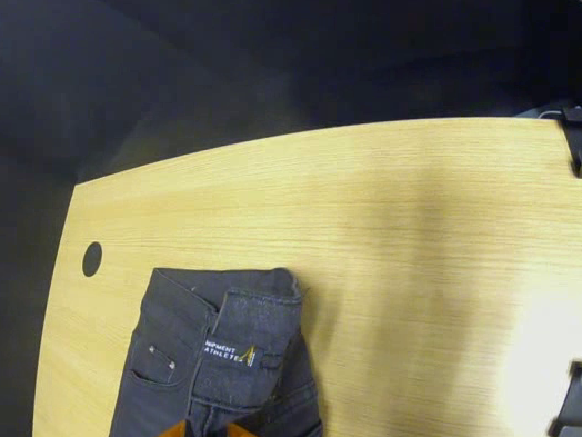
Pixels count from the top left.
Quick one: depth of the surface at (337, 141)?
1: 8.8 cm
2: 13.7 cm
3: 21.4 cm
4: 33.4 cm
4
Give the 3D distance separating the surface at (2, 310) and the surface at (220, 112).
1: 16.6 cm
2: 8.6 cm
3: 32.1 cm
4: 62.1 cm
4
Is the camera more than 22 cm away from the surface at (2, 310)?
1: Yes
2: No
1
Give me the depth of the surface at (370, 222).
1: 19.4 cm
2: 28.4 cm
2
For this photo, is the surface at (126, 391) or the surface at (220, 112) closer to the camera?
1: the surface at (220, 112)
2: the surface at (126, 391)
2
